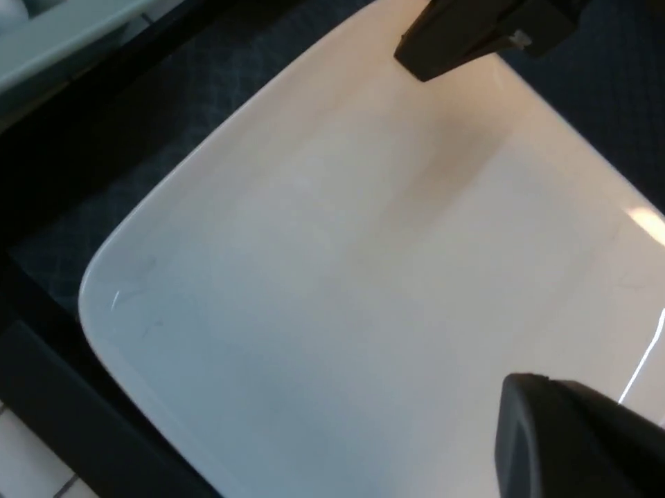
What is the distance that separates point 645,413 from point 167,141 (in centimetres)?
25.7

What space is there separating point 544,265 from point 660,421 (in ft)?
0.296

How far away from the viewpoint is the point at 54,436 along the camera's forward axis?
0.229 m

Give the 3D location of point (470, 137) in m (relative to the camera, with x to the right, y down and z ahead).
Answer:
(0.069, -0.056, 0.318)

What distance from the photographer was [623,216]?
12.85 inches

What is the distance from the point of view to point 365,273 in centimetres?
28.9

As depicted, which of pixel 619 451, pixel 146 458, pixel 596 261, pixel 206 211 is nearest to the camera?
pixel 619 451

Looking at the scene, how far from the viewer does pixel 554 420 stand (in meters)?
0.096

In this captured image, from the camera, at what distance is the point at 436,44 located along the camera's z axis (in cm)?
28.7

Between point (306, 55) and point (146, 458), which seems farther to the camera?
point (306, 55)

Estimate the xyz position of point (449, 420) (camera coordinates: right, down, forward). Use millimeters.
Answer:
(53, 78, 283)

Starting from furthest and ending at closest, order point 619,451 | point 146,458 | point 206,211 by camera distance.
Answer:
point 206,211, point 146,458, point 619,451

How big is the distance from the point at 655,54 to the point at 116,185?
12.00 inches

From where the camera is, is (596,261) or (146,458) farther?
(596,261)

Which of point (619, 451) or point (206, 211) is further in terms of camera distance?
point (206, 211)

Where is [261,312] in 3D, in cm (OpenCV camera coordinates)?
(-3.1, 2.8, 27.2)

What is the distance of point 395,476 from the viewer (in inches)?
10.67

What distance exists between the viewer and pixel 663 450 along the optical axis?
0.090 metres

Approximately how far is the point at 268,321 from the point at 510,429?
0.578ft

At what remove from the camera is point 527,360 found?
299mm

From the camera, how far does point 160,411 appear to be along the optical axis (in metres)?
0.248

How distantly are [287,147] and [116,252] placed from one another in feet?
0.296

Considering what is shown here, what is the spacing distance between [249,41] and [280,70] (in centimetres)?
2.0
